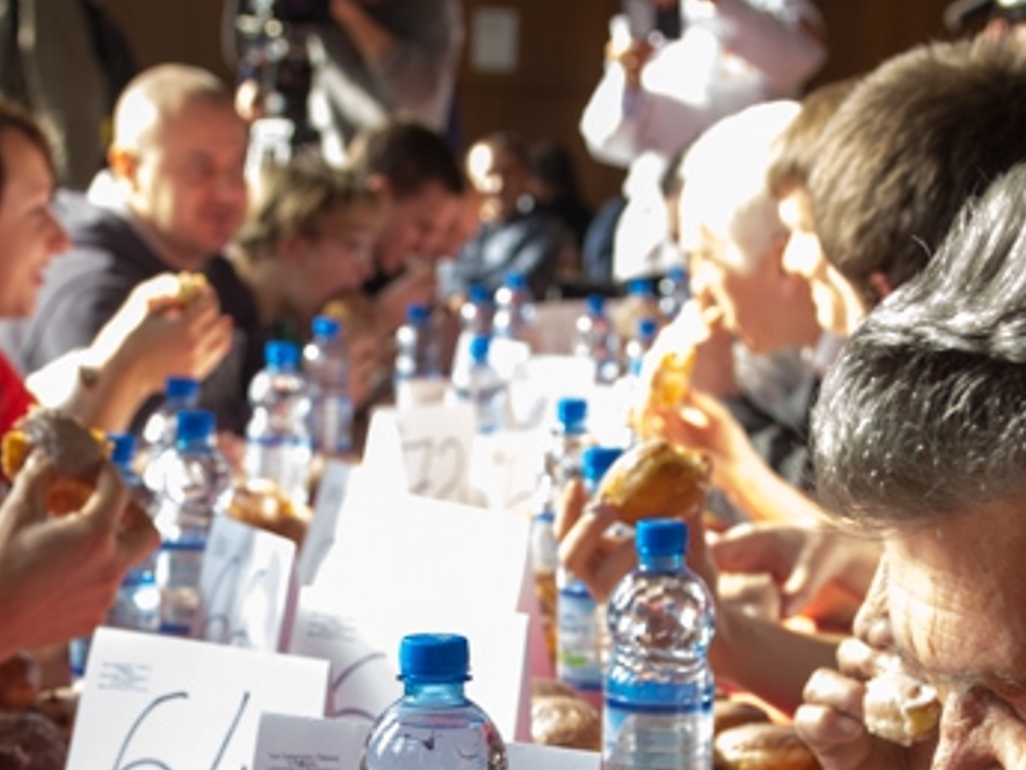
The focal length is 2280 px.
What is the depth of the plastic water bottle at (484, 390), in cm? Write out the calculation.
Endpoints: (471, 336), (503, 429)
Physical span ≈ 20.0 cm
Span in the image = √((503 - 471)² + (429 - 336)²) = 98 px
Depth = focal length × physical span / span in the image = 2280 × 20.0 / 98 = 465.3 cm
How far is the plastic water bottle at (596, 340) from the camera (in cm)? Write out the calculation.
Endpoints: (593, 294), (604, 385)
Physical span ≈ 21.2 cm
Span in the image = √((604 - 593)² + (385 - 294)²) = 92 px
Depth = focal length × physical span / span in the image = 2280 × 21.2 / 92 = 525.4 cm
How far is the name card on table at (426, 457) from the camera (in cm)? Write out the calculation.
Endpoints: (363, 453), (471, 453)
Physical span ≈ 16.5 cm
Span in the image = 471 - 363 = 108 px
Depth = focal length × physical span / span in the image = 2280 × 16.5 / 108 = 348.3 cm
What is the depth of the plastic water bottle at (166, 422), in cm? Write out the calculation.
Endpoints: (190, 377), (140, 472)
Physical span ≈ 17.7 cm
Span in the image = √((190 - 140)² + (472 - 377)²) = 107 px
Depth = focal length × physical span / span in the image = 2280 × 17.7 / 107 = 377.2 cm
